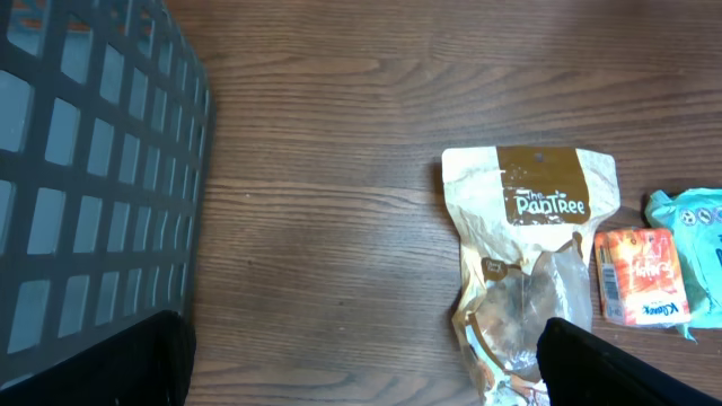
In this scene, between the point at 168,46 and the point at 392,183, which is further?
the point at 392,183

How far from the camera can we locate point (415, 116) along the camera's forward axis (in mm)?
339

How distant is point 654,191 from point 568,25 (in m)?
0.174

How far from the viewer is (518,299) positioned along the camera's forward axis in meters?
0.282

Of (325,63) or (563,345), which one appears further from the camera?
(325,63)

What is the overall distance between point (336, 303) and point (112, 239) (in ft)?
0.601

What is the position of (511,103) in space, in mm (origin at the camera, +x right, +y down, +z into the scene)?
(138, -94, 338)

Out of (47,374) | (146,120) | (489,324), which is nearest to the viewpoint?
(47,374)

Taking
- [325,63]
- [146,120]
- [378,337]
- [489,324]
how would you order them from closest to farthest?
[146,120] < [489,324] < [378,337] < [325,63]

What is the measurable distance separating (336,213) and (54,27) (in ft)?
0.742

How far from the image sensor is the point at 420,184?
331 millimetres

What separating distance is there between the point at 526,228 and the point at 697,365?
0.202 metres

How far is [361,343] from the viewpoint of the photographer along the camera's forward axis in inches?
12.45

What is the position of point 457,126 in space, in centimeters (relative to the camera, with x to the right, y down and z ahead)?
(8.7, -7.1, 33.7)

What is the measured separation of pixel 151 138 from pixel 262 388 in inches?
8.81

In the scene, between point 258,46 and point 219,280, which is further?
point 258,46

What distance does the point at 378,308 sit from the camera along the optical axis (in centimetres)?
31.9

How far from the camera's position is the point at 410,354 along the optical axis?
0.314 meters

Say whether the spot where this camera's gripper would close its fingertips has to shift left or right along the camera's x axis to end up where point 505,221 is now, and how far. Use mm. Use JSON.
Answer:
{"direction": "right", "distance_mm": 109}

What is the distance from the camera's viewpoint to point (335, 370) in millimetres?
314

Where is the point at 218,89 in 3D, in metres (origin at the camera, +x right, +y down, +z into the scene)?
(-0.138, -0.109, 0.347)

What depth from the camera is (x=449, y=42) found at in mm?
347

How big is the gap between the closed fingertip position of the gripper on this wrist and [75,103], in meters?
0.154

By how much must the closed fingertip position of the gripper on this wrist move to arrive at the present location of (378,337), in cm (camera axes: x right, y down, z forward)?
(1.5, 8.2, 22.1)

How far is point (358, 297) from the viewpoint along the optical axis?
0.321 meters

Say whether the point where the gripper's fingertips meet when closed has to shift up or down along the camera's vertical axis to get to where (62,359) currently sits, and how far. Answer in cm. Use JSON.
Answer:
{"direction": "down", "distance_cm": 3.4}

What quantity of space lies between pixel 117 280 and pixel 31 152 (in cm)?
8.8
